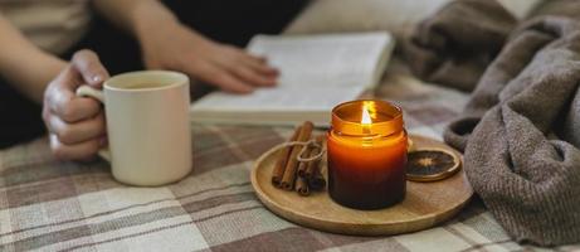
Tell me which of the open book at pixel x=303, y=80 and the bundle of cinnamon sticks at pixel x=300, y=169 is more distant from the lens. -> the open book
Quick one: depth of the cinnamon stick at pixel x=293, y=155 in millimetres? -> 1050mm
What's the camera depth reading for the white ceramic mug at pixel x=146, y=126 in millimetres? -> 1028mm
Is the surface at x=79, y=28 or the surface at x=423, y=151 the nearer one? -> the surface at x=423, y=151
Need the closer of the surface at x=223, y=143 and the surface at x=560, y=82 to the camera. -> the surface at x=560, y=82
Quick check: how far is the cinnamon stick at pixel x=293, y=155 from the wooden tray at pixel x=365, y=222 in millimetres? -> 140mm
